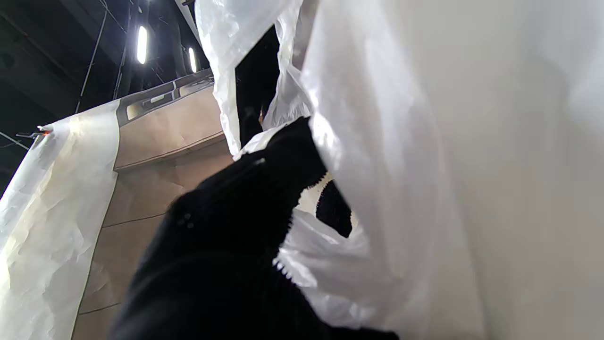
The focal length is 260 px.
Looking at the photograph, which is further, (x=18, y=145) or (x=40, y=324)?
(x=18, y=145)

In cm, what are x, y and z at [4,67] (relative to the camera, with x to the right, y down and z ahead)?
(-231.4, -83.4, 195.8)

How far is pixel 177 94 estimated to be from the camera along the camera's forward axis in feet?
3.389

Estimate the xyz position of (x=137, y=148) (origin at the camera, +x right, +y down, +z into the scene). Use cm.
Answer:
(-56.6, -9.1, 89.4)

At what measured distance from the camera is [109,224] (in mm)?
709

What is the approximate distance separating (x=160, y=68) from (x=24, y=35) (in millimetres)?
2016

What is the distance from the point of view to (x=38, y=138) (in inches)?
37.95

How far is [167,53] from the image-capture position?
13.739 ft

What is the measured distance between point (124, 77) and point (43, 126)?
2.886 m

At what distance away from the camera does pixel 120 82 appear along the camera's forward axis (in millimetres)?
3217

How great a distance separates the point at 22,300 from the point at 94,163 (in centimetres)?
43.7

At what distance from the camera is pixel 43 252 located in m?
0.648

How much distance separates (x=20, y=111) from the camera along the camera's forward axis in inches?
79.00

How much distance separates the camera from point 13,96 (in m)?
1.976

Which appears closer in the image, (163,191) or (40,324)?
(40,324)

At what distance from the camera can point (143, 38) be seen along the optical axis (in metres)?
3.877

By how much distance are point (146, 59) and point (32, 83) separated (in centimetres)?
206.8

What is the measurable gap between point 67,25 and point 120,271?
10.846ft

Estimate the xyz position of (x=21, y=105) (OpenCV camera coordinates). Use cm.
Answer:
(-223.0, -55.2, 202.0)

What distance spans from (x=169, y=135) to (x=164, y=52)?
413.9cm

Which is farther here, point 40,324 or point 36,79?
point 36,79

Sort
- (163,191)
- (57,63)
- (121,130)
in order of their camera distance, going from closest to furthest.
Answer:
(163,191)
(121,130)
(57,63)

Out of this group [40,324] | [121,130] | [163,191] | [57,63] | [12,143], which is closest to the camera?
[40,324]
